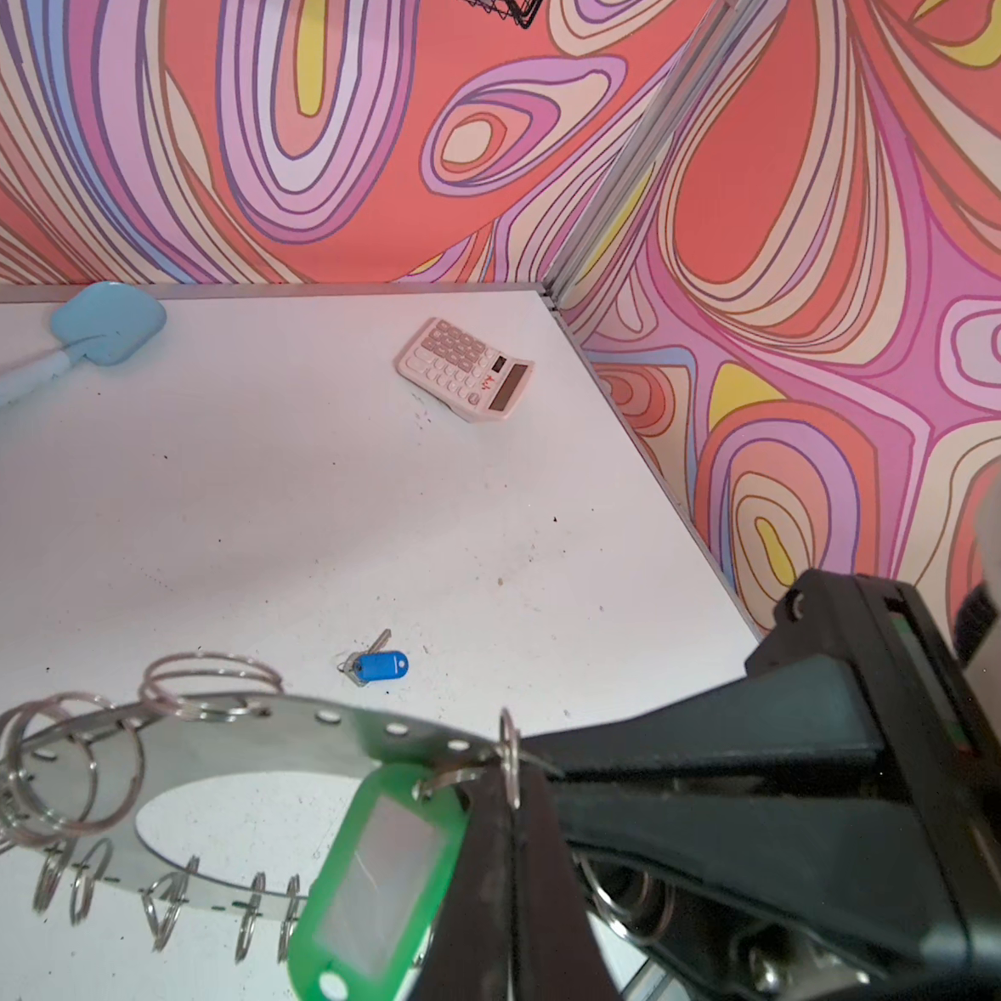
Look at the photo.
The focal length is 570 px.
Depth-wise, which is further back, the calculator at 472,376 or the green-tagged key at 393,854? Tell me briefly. The calculator is farther.
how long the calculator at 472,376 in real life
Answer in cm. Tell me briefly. It comes to about 14.8 centimetres.
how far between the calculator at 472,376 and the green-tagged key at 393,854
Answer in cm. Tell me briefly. I get 62.7 centimetres.
